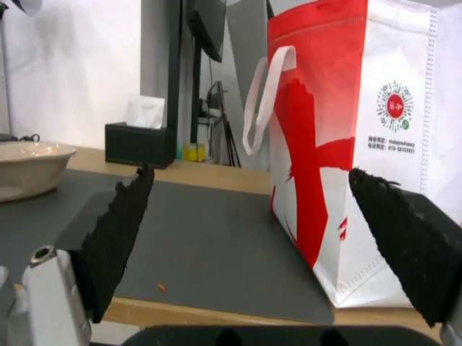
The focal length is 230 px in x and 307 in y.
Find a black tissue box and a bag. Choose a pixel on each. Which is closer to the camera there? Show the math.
Black tissue box: at (132, 145), depth ≈ 75.8 cm
Bag: at (363, 90), depth ≈ 26.4 cm
Compare the depths: 26.4 < 75.8
Closer to the camera: bag
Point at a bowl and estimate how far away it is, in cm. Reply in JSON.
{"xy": [32, 166], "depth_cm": 43.2}
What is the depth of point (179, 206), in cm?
51.7
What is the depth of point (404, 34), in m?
0.269
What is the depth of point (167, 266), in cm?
32.8
